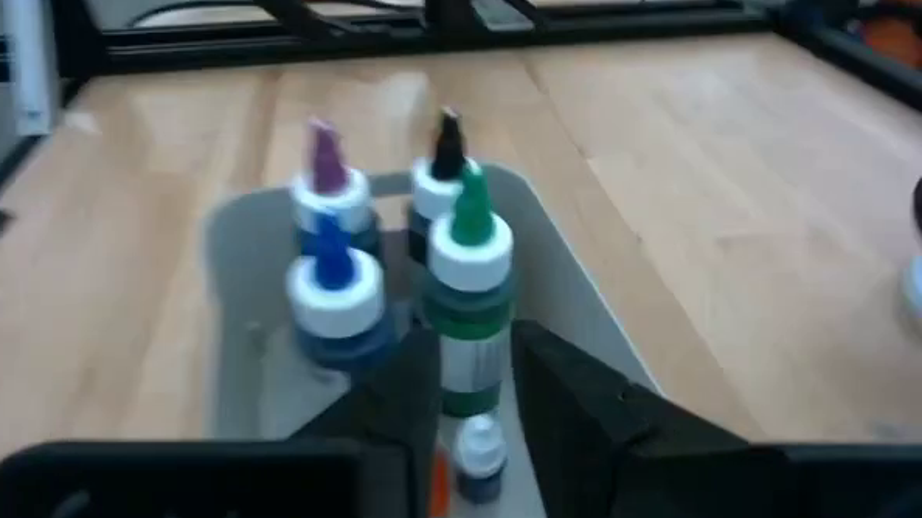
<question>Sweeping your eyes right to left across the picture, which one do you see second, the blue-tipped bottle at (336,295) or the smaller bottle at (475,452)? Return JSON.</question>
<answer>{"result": "the blue-tipped bottle"}</answer>
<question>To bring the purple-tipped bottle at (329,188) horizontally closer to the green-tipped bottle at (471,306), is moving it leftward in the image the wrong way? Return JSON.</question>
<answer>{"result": "yes"}</answer>
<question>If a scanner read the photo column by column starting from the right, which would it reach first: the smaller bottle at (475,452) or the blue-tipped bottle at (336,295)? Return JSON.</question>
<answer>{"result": "the smaller bottle"}</answer>
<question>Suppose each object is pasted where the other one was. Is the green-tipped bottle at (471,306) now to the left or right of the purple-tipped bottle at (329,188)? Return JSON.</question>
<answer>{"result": "left"}</answer>
